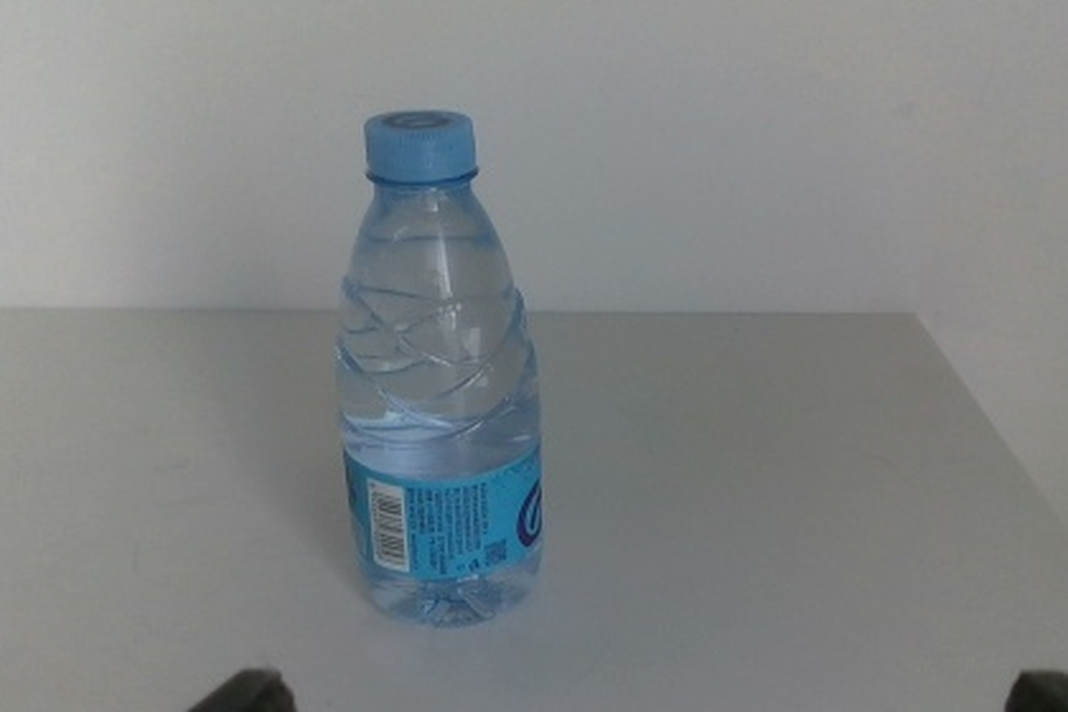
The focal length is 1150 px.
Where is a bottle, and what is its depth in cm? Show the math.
Location: (433, 347)
Endpoints: (430, 112), (443, 623)
Apparent size = sqrt((443 - 430)^2 + (623 - 112)^2) = 511 px
Actual size ≈ 16.6 cm
Depth = focal length * actual size / apparent size = 1150 * 16.6 / 511 = 37.4 cm
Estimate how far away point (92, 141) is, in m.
0.60
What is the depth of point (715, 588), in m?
0.44
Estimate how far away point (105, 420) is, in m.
0.54
